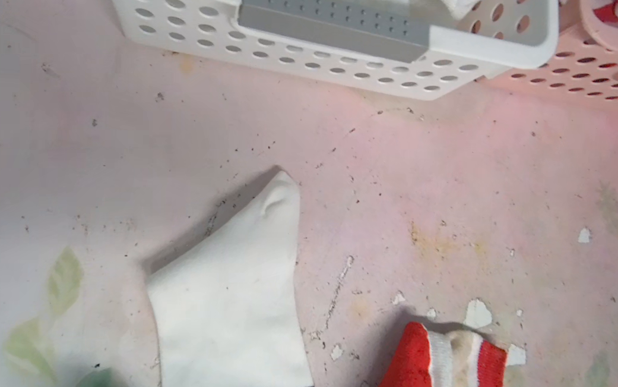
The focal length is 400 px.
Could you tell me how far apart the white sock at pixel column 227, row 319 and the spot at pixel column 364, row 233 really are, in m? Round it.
Around 0.09 metres, point to point.

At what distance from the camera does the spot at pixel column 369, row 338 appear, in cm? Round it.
The depth is 24 centimetres.

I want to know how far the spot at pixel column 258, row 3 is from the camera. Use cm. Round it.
Roughly 15 centimetres.

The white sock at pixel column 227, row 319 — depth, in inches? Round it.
Its depth is about 8 inches.

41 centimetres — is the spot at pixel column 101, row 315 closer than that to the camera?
Yes.

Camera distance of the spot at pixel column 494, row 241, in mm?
About 272 millimetres from the camera.

